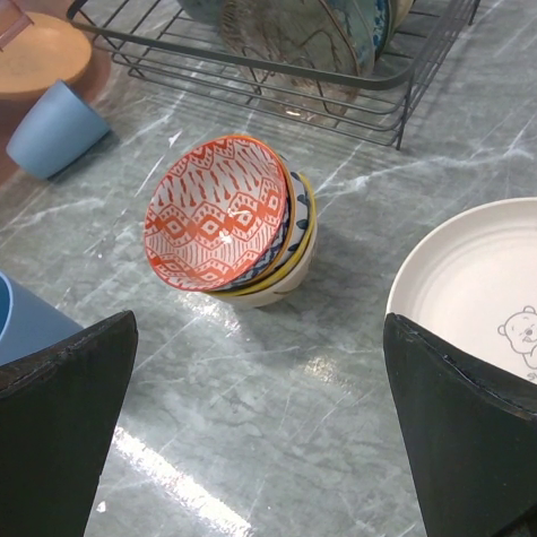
1. Which side of the gripper, from the camera's view, would an incorrect description put the bear drawing on, left or right?
1) left
2) right
1) left
2. Judged from the camera's view, is the sentence 'the bear drawing is not on the gripper's right' true or false?
1) true
2) false
2) false
